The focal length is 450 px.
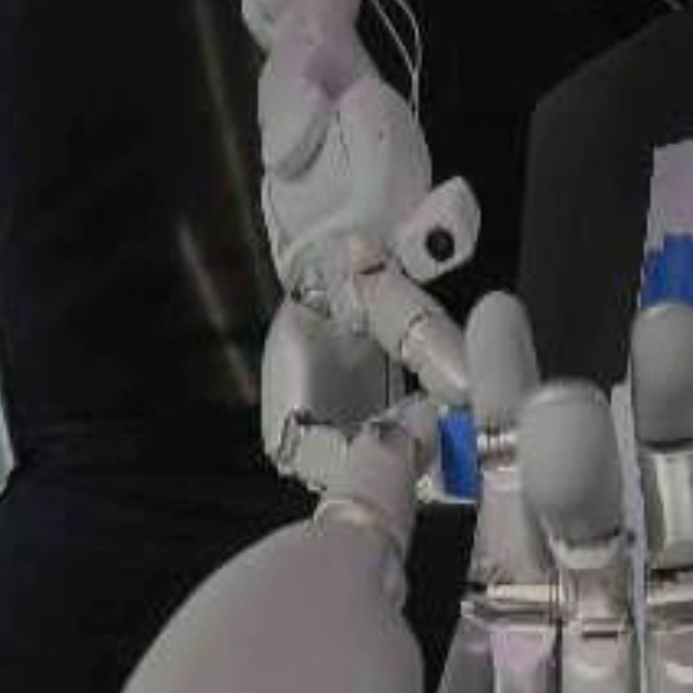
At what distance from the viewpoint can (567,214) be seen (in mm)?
489

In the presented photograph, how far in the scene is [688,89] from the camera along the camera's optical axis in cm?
25.4

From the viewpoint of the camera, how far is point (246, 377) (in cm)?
135.4

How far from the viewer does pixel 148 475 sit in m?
1.519

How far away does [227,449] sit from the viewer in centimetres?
148.2

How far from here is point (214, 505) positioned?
1425 millimetres

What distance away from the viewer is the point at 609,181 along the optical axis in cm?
38.2

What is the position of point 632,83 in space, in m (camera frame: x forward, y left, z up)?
(0.332, -0.242, 0.209)

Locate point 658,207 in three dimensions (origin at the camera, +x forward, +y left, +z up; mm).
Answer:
(290, -234, 102)

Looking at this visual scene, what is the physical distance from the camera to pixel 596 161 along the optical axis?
40.9cm

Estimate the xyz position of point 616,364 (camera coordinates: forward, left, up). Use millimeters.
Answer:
(356, -243, -2)

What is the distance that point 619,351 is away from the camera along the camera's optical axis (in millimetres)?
351
